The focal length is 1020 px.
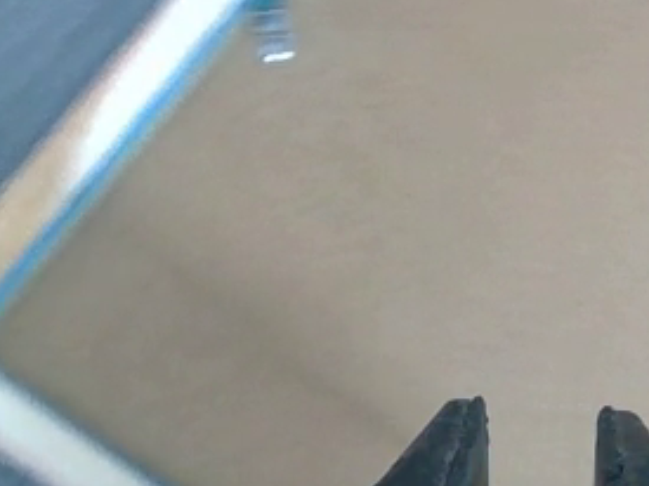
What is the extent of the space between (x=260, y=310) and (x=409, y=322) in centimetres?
4.2

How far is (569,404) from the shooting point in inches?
11.60

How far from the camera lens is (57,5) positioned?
319 mm

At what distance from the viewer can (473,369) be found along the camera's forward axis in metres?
0.30

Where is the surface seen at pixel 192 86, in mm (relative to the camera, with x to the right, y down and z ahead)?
(-35, -45, 311)

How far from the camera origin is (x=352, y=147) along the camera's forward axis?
30.7cm

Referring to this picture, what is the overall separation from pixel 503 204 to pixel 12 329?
0.466 feet

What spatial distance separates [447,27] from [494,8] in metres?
0.02

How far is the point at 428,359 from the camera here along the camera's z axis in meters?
0.30

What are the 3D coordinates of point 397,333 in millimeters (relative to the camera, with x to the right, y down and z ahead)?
(22, 27, 300)

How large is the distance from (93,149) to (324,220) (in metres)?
0.07

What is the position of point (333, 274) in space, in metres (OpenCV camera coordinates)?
(0.004, 0.009, 0.303)

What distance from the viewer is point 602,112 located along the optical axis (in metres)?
0.31

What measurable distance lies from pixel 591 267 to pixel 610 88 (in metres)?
0.06

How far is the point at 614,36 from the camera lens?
1.013 feet

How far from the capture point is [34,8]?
319mm

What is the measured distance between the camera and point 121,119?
1.023ft

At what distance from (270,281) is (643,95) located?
12.6 centimetres
